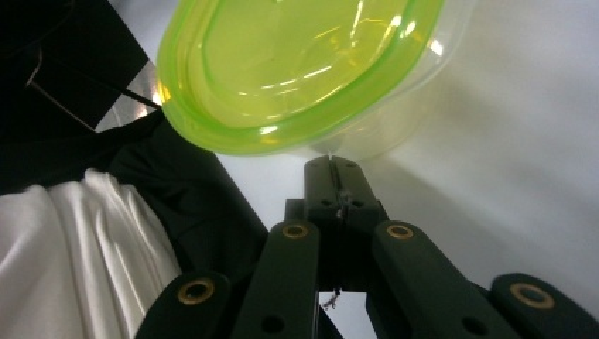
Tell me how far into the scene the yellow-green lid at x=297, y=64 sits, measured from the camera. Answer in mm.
roughly 162 mm
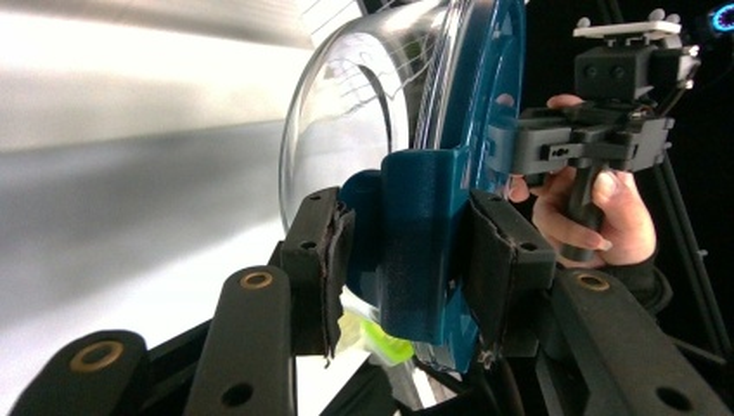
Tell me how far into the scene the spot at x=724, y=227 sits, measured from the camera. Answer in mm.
roughly 955 mm
